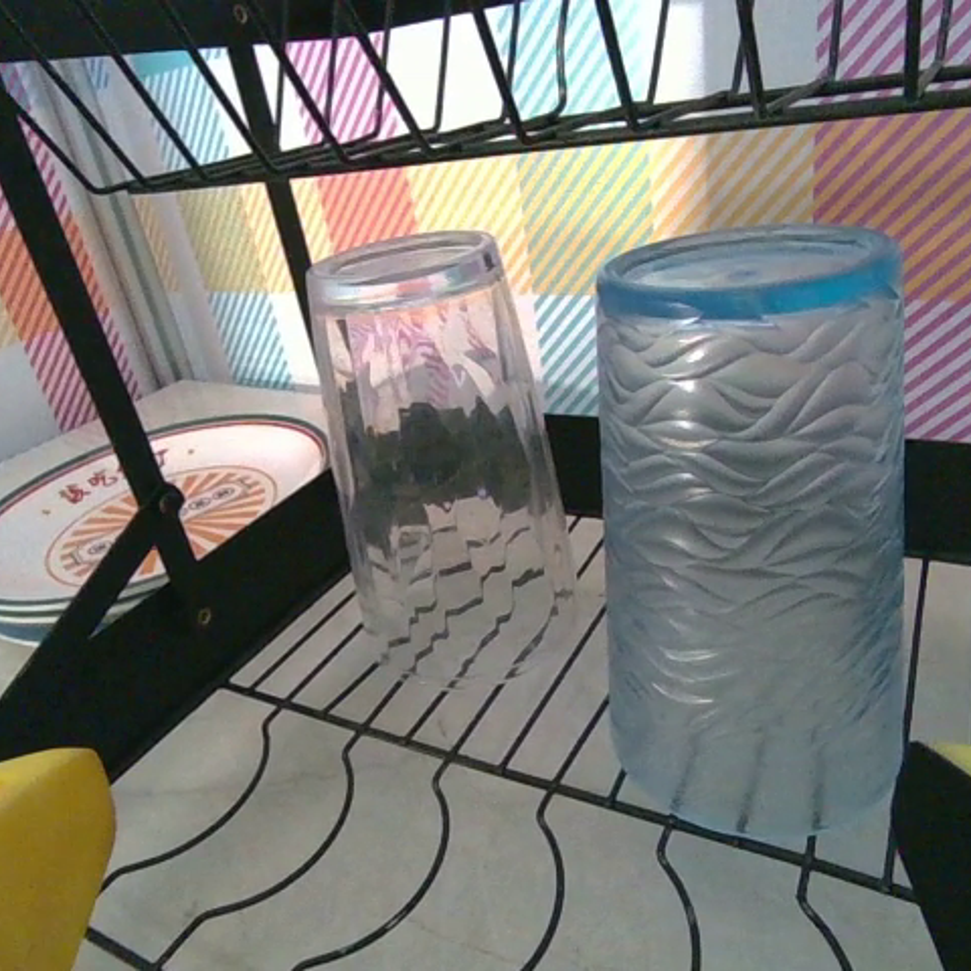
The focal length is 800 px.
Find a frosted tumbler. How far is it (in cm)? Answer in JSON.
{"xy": [749, 342], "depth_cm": 15.8}
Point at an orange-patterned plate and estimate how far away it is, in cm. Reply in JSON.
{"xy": [29, 551], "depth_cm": 42.3}
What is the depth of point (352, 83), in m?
0.521
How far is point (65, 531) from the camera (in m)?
0.444
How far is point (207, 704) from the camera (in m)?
0.325
